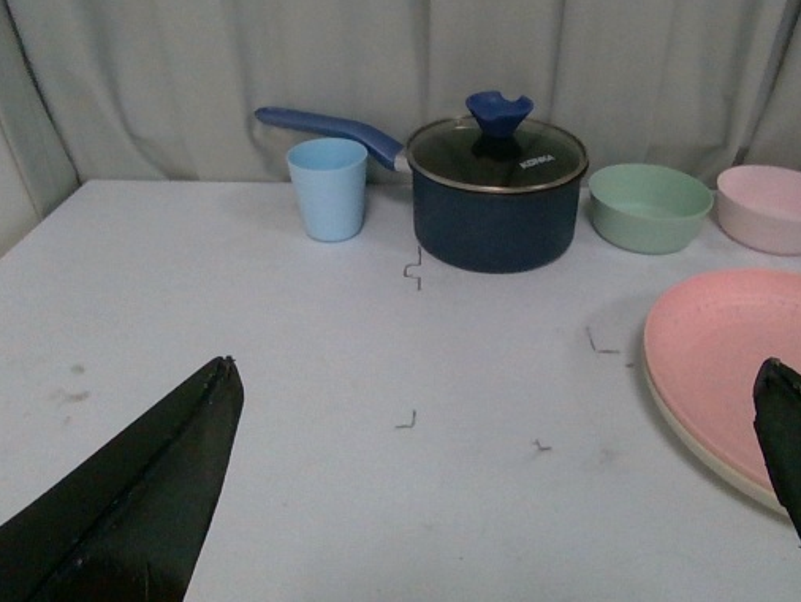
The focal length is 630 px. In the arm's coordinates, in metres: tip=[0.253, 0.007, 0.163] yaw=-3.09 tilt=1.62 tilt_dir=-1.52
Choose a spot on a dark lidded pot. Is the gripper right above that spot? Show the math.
Dark lidded pot: pixel (494, 198)
Where the gripper would land: below the picture
Error right in the picture: about 0.053 m
Error up in the picture: about 0.401 m
Picture right, in the arm's axes = (cos(yaw), sin(yaw)) = (cos(-3.09), sin(-3.09)) = (-0.999, -0.052)
Picture up, in the arm's axes = (-sin(yaw), cos(yaw)) = (0.052, -0.999)
Move = error right * picture right + error up * picture up = 0.053 * (-0.999, -0.052) + 0.401 * (0.052, -0.999) = (-0.032, -0.403) m
Target = tip + move = (0.253, 0.007) + (-0.032, -0.403) = (0.221, -0.396) m
Distance to move = sqrt((-0.032)^2 + (-0.403)^2) = 0.404 m
Lined up (within 0.02 m)? 0.404 >= 0.02, so no
